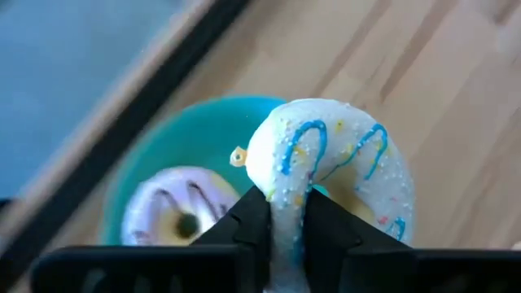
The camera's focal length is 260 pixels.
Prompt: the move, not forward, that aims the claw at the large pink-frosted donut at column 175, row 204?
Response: 6.5 cm to the left, 3.5 cm down

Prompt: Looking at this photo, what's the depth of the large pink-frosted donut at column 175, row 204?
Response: Approx. 16.7 cm

